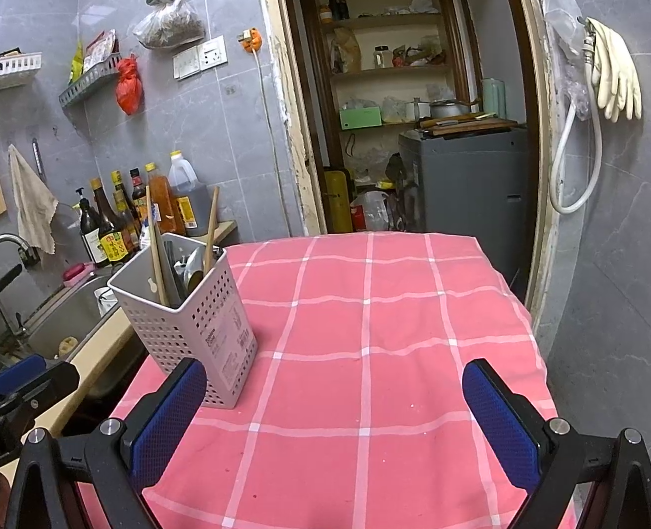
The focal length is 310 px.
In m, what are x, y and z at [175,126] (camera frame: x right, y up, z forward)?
(-0.443, 0.407, 0.763)

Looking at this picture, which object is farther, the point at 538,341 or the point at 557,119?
the point at 538,341

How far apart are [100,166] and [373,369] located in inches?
44.34

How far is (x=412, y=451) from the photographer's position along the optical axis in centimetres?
21.7

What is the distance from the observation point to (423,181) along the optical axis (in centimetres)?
108.1

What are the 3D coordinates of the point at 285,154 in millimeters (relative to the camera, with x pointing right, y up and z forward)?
(-107, 291, 773)

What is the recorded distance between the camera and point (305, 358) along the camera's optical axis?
1.132 feet

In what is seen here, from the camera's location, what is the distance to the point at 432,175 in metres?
1.060

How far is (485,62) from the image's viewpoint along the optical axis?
1234 millimetres

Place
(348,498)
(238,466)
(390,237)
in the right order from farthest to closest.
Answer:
(390,237) → (238,466) → (348,498)

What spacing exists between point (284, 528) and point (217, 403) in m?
0.154

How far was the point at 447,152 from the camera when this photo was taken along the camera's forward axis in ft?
3.322

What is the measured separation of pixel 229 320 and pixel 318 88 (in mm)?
1783

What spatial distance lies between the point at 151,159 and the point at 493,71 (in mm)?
1589

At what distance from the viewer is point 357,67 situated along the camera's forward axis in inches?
66.34

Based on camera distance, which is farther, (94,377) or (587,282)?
(587,282)

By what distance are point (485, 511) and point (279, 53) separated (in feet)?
2.990

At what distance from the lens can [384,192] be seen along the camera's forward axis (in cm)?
188.6

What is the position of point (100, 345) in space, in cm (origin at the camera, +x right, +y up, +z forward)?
(-39.1, -13.5, 41.3)

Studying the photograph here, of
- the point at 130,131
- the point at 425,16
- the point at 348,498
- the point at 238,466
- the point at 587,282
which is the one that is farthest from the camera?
the point at 425,16

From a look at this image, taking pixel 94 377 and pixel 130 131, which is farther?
pixel 130 131

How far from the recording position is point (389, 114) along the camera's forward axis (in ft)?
5.850

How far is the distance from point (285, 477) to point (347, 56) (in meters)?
2.077
